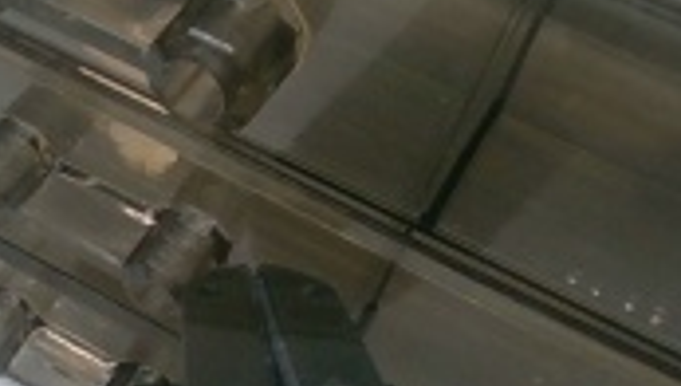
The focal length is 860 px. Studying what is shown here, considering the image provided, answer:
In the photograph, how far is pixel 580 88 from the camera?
0.251ft

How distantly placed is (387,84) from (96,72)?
33 millimetres

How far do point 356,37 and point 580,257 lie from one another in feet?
0.100

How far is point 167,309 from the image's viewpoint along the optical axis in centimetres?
10.5

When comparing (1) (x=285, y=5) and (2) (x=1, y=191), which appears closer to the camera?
(1) (x=285, y=5)

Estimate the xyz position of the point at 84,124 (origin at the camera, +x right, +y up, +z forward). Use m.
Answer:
(-0.030, 0.008, 0.098)

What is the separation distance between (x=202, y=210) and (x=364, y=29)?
0.111 ft

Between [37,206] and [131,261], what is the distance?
17 mm

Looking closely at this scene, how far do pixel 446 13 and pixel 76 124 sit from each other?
46 millimetres

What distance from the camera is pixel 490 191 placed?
0.282 feet

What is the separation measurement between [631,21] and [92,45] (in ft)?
0.145

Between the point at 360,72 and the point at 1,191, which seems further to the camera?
the point at 1,191

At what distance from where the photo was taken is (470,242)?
9.1 cm

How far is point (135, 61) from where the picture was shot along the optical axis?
0.077 meters

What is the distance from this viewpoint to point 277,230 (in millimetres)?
94

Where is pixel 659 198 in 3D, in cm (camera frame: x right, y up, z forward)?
(2.7, -0.1, 8.1)

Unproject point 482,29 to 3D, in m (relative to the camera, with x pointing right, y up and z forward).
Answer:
(0.011, 0.013, 0.076)

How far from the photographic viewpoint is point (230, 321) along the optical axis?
87 millimetres

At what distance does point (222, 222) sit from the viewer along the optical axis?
3.76 inches

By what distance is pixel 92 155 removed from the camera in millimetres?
101
